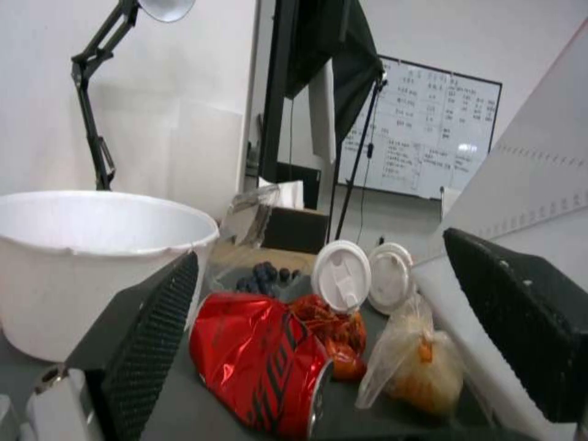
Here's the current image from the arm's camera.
what's the gap in depth from the point at (196, 180) to the point at (365, 218)
Report lengths in meters. No need to be exact. Just about 2.3 m.
Say the depth of the point at (39, 109). Report lengths in meters. No need to be exact. That's 0.7 m.
Tell me the depth offset from the point at (419, 308) to the point at (459, 90). Report lengths in meters. No need to be exact. I'd say 2.3 m.
distance from the point at (39, 109) to the point at (196, 180), in meters? No need to be exact. ~0.4 m
